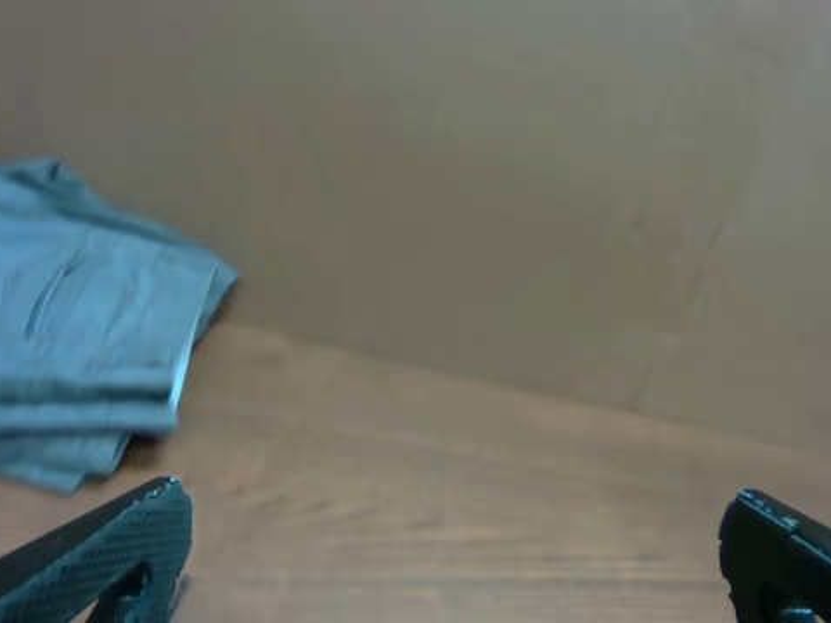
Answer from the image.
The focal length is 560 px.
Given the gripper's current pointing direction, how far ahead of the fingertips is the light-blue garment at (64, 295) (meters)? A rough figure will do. 0.30 meters
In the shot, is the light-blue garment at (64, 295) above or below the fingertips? above
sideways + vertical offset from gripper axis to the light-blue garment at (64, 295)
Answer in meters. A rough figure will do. left: 0.29 meters, down: 0.10 meters
